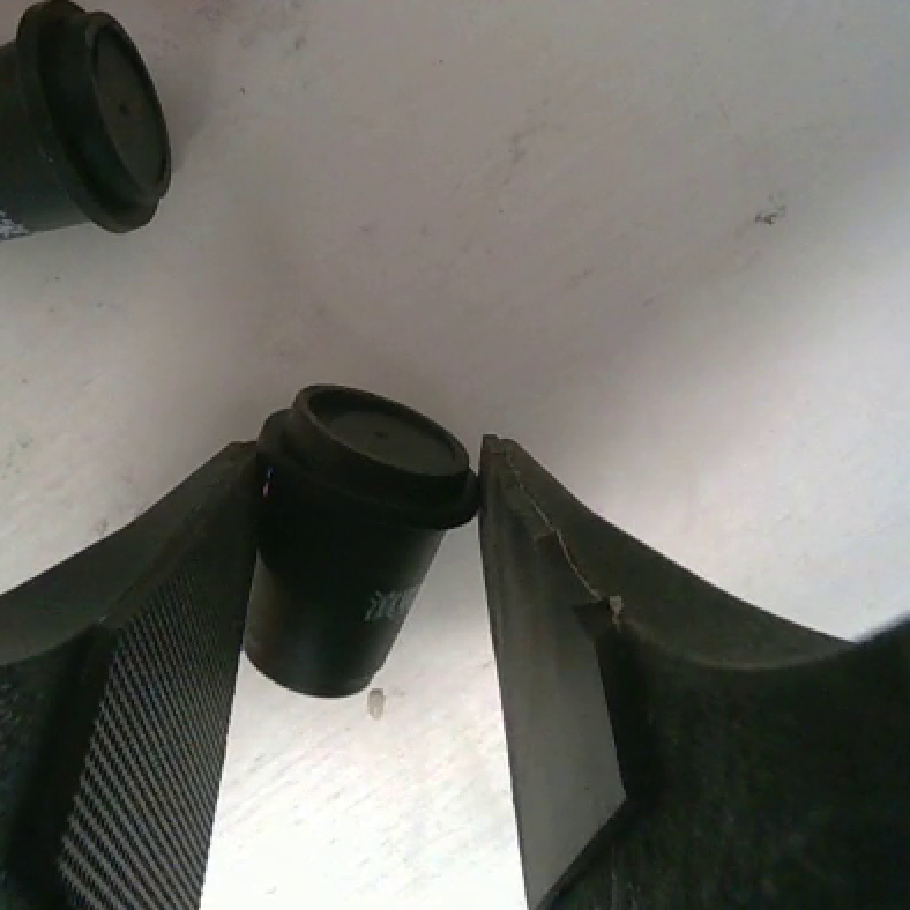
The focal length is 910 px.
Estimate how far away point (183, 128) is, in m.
0.161
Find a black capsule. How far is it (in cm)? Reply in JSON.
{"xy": [347, 541], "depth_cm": 13.6}
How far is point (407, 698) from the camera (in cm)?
16.7
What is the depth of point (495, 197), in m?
0.162
